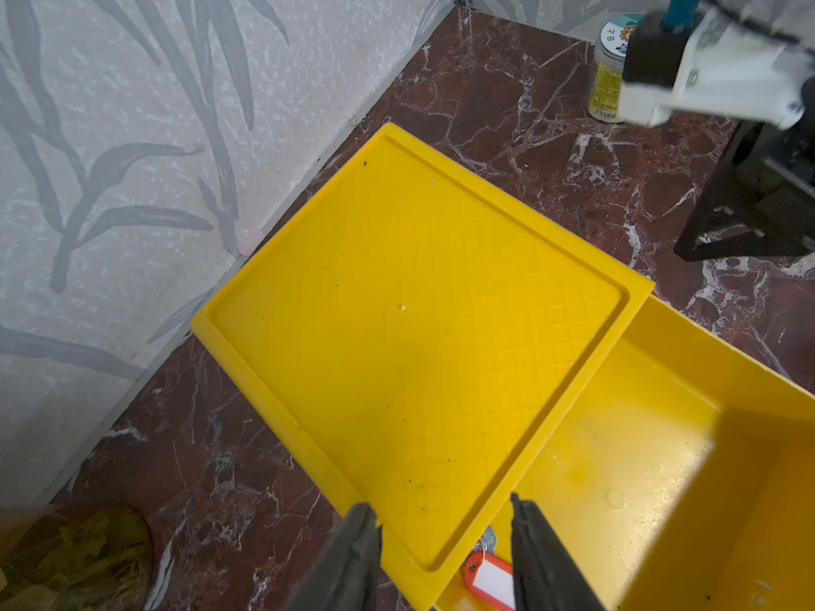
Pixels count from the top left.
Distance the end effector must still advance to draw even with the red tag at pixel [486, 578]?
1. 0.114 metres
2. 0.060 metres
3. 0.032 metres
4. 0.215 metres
2.
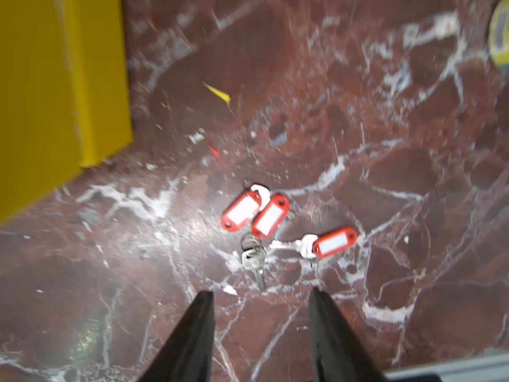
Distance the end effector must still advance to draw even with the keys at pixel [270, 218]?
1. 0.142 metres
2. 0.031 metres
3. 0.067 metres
1.
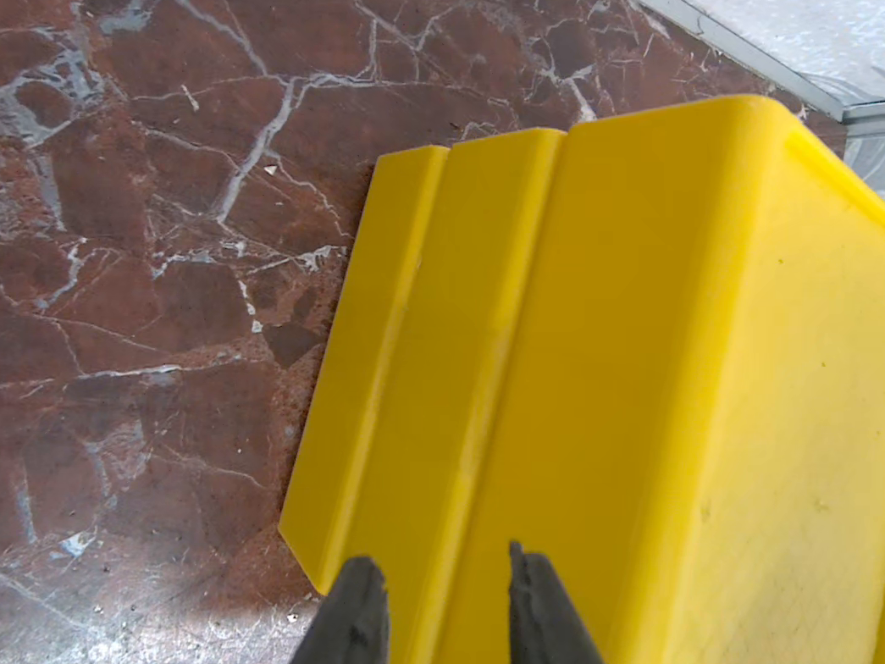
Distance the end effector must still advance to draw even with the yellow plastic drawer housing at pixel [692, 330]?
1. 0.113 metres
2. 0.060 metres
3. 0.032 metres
2.
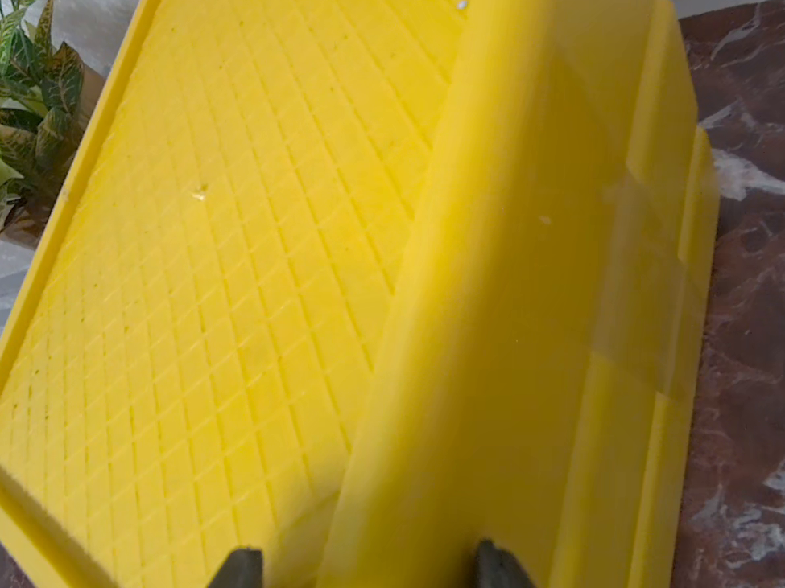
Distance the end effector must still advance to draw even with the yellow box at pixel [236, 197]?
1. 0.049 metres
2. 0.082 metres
2.
